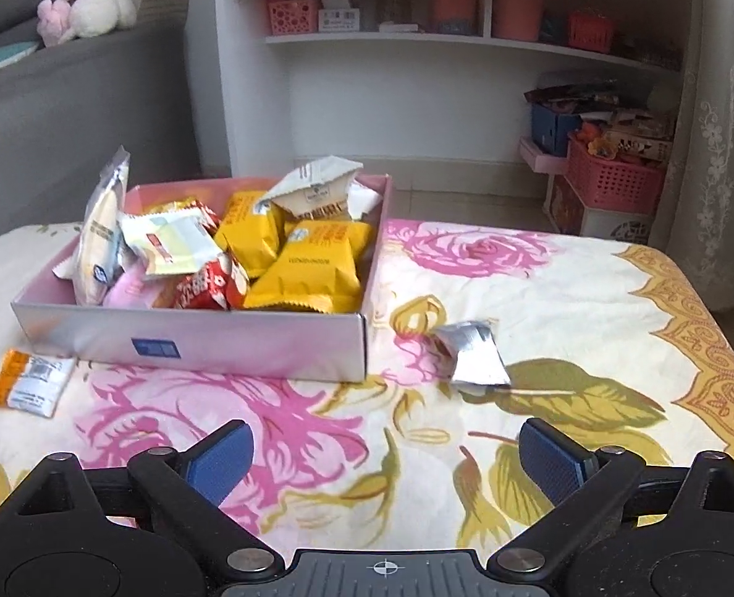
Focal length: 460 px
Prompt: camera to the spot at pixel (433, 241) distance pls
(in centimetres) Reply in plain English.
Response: The depth of the spot at pixel (433, 241) is 38.1 centimetres.

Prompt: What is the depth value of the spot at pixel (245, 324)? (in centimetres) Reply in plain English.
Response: The z-distance from the camera to the spot at pixel (245, 324) is 23.2 centimetres.

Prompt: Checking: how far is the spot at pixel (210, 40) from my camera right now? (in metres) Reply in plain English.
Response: In this image, the depth of the spot at pixel (210, 40) is roughly 1.010 metres.

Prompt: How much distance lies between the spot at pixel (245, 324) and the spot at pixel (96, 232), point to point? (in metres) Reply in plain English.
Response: The vector from the spot at pixel (245, 324) to the spot at pixel (96, 232) has a length of 0.140 metres.

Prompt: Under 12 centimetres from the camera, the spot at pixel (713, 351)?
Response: no

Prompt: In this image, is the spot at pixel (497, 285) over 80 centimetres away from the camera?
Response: no

